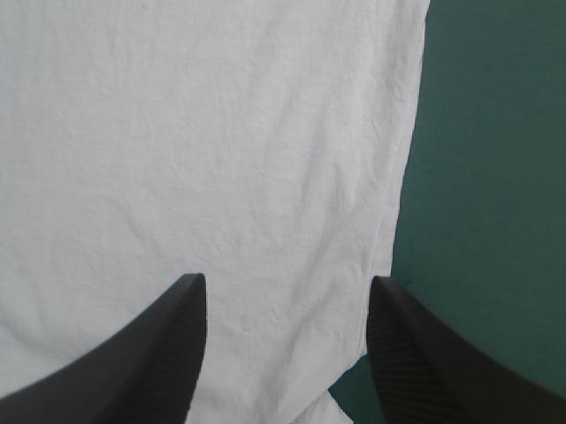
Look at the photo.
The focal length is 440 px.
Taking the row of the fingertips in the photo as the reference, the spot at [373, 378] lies below it.
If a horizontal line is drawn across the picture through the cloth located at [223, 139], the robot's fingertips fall below it.
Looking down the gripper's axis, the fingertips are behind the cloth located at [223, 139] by 200 mm.
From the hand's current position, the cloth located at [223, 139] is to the left.
